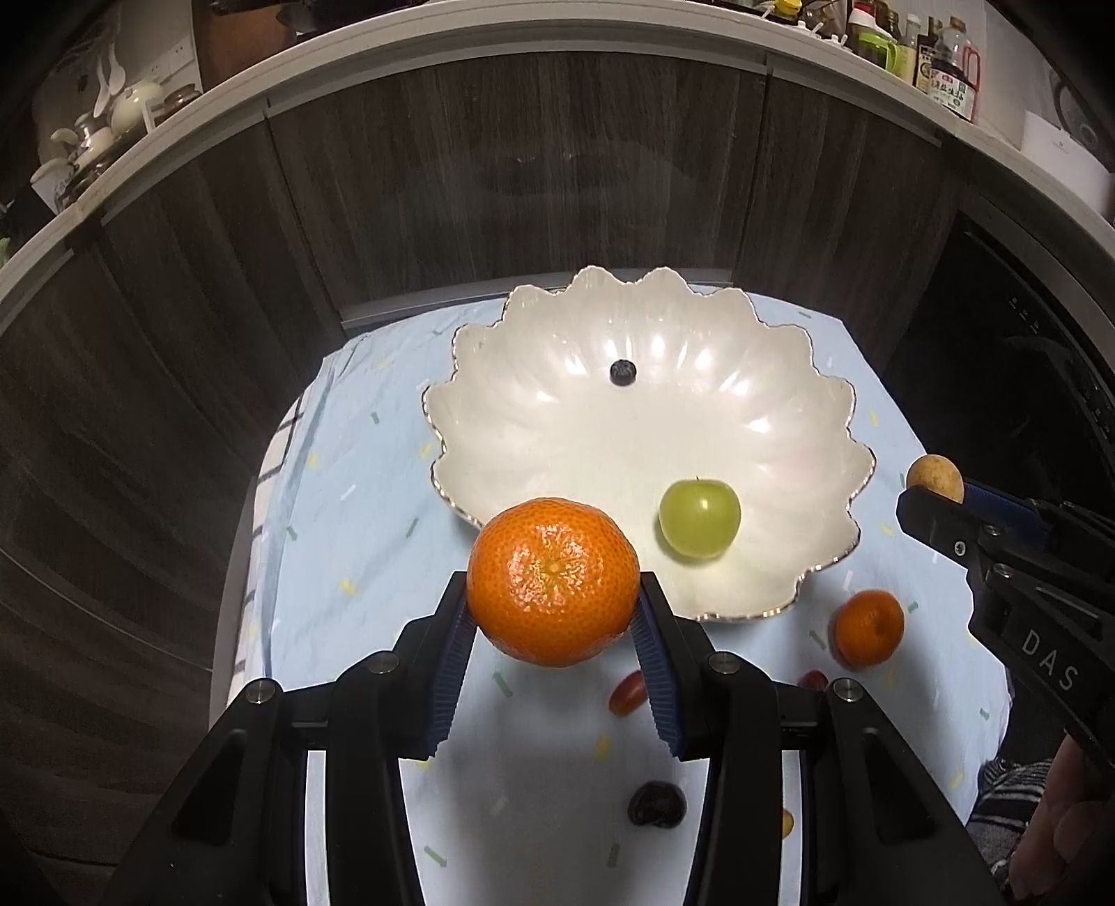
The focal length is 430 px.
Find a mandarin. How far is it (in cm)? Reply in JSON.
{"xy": [551, 589], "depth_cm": 9.4}
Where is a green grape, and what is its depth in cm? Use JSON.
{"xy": [698, 511], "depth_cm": 22.5}
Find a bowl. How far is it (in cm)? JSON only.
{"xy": [725, 398], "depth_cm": 32.3}
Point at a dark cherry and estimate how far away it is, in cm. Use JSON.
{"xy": [656, 803], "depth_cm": 15.9}
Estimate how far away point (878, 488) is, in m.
0.270
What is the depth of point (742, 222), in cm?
48.0
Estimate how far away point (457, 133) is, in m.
0.362
